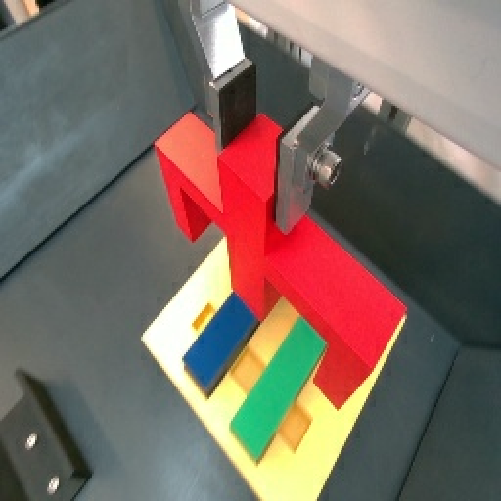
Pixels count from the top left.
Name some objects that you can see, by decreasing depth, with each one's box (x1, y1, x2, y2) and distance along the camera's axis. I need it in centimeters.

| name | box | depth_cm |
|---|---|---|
| black metal bracket | [0, 370, 90, 501] | 35.6 |
| blue block | [184, 294, 258, 395] | 33.7 |
| yellow board | [143, 239, 405, 501] | 31.4 |
| green block | [231, 319, 325, 460] | 31.1 |

